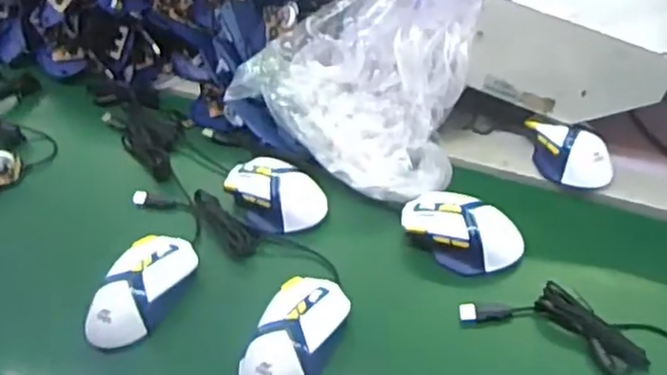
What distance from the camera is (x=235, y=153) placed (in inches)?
32.90

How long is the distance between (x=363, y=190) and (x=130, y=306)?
264 mm

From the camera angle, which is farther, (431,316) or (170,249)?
(170,249)

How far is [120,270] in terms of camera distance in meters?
0.69

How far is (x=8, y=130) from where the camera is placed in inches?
35.68

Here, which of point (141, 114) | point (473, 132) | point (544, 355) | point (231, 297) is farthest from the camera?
point (141, 114)

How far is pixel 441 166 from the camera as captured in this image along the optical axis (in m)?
0.74

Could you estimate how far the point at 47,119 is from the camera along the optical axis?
971 mm

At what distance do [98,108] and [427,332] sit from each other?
56.8cm

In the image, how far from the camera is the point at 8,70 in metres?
1.04

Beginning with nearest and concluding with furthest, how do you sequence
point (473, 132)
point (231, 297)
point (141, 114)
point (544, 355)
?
point (544, 355), point (231, 297), point (473, 132), point (141, 114)

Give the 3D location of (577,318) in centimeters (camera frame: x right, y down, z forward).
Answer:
(22.2, 11.8, 60.4)

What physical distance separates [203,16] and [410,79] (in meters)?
0.32

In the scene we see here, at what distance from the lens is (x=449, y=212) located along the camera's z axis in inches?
26.80

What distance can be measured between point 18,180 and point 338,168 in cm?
42.6

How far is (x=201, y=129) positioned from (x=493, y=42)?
1.293 ft

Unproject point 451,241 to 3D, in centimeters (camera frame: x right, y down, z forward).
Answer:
(11.8, 5.4, 66.4)

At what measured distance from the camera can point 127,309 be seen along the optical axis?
669 mm

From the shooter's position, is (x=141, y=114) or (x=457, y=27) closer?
(x=457, y=27)

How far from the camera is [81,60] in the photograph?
1.01m

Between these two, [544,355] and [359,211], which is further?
[359,211]

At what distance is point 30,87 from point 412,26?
59.7 cm

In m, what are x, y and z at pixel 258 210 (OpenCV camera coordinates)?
(-0.081, 0.025, 0.741)
